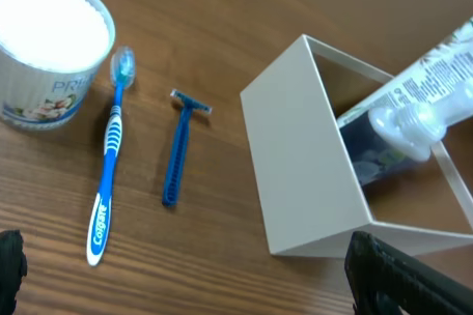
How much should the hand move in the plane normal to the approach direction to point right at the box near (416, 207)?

Right: 0.231 m, down: 0.147 m.

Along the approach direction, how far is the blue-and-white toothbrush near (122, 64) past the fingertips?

0.222 m.

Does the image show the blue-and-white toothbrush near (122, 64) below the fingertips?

No.

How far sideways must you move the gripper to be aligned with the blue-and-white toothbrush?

Left: 0.057 m.

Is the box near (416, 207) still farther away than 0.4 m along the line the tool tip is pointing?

No.

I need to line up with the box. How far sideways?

Right: 0.231 m.

